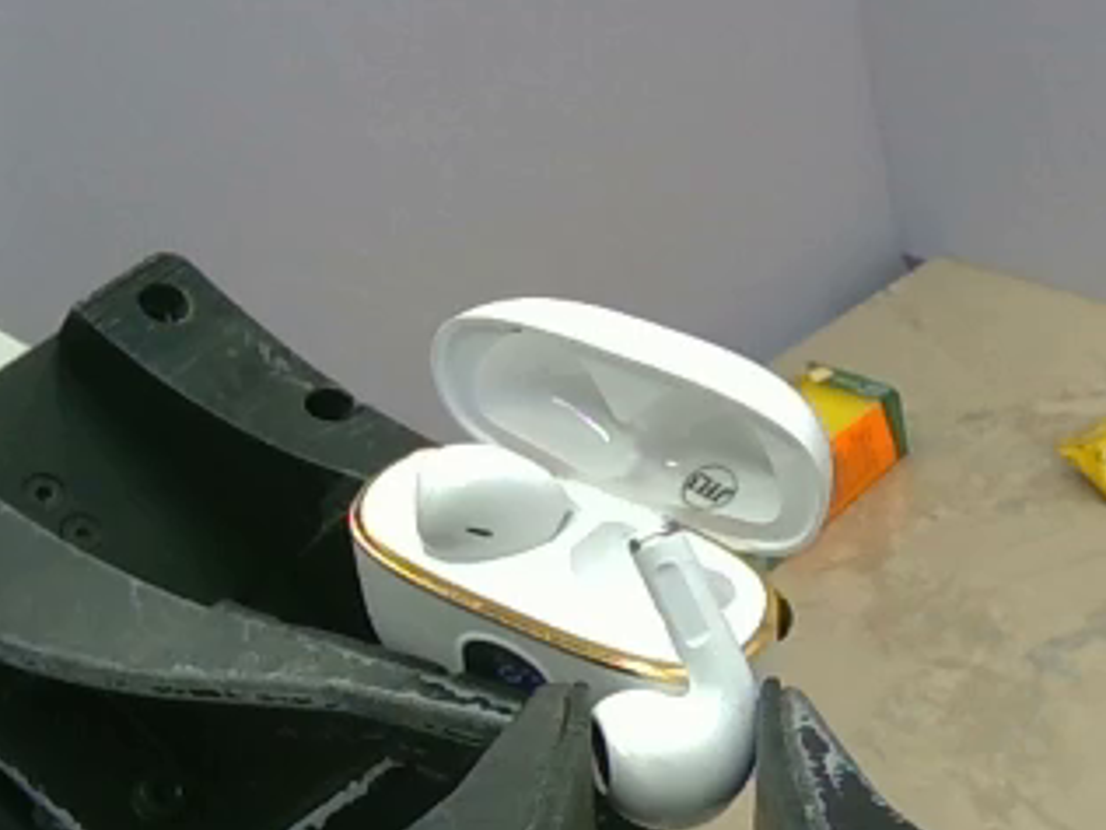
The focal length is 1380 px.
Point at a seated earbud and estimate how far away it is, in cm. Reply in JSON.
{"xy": [673, 747], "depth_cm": 14.2}
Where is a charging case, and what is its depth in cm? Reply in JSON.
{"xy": [656, 425], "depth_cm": 16.1}
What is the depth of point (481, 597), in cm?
15.1
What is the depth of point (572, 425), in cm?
16.6
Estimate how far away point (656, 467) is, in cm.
16.3
